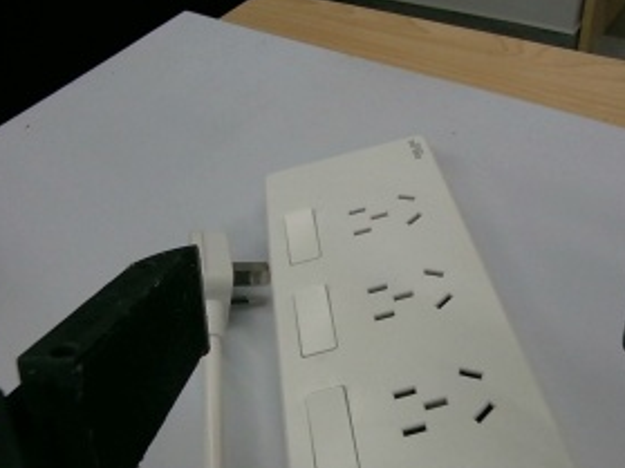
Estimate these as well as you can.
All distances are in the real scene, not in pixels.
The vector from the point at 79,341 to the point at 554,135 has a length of 26 centimetres.
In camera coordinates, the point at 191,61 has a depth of 41 centimetres.
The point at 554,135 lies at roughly 25 centimetres from the camera.
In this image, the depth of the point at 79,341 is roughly 7 centimetres.
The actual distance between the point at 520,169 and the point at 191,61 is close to 28 centimetres.
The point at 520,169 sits 25 centimetres from the camera.
